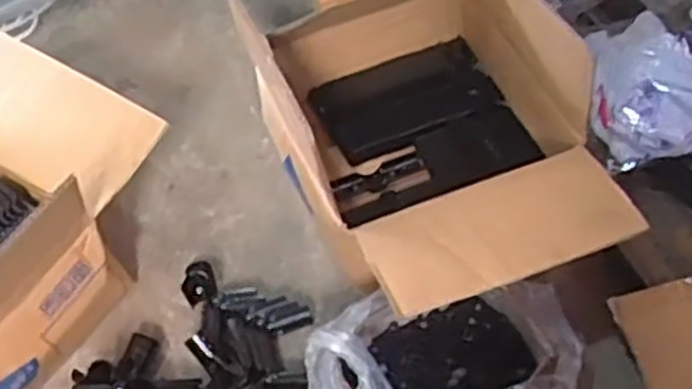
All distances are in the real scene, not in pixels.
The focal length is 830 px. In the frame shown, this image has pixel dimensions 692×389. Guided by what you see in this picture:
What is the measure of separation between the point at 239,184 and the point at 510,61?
1.230 ft

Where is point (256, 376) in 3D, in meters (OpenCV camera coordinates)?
(-0.094, 0.193, 0.894)

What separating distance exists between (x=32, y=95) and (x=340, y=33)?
1.229 feet

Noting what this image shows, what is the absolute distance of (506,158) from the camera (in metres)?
0.97

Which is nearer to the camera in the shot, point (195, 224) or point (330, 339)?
point (330, 339)

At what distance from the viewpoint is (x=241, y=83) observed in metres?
1.17

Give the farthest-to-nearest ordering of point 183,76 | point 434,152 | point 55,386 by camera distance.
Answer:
point 183,76 > point 434,152 > point 55,386

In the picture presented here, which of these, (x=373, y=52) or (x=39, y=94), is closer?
(x=39, y=94)

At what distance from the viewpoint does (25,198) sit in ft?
3.23

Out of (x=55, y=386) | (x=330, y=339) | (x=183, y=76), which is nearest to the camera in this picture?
(x=330, y=339)

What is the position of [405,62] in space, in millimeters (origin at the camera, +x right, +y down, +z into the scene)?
(81, -180, 1128)

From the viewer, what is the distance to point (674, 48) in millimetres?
934

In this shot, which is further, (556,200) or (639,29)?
(639,29)

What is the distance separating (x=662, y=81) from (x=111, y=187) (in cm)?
62.6

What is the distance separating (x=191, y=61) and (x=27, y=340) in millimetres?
449

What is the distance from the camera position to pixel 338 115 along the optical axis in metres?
1.11

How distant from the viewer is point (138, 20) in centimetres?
121.6

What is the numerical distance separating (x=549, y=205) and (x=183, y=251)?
0.45 meters

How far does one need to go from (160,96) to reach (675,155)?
2.233ft

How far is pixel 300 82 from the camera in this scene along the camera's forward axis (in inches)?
43.45

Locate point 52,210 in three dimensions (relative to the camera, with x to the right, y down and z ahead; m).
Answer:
(-0.279, 0.015, 0.810)

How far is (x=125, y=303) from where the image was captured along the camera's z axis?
39.26 inches

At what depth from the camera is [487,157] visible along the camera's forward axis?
3.281 feet
